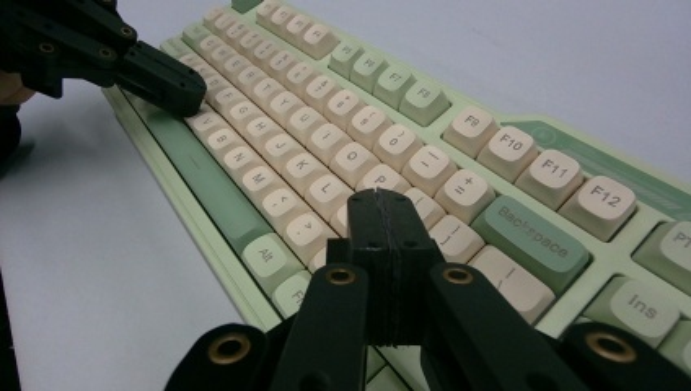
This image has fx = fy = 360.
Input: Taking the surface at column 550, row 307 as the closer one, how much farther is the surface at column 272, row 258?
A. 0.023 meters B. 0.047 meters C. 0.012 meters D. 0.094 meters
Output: A.
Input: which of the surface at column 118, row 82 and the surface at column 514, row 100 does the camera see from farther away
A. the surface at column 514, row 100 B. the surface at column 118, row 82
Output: A.
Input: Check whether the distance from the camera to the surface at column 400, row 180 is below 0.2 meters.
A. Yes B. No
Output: A.
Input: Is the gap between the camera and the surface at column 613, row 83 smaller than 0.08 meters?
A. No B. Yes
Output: A.
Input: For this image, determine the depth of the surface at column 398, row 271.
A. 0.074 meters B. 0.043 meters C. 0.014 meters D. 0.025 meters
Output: A.
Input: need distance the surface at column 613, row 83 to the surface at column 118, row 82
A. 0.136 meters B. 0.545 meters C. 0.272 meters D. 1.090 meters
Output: C.
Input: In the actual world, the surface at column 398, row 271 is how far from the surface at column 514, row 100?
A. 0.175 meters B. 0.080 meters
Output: A.
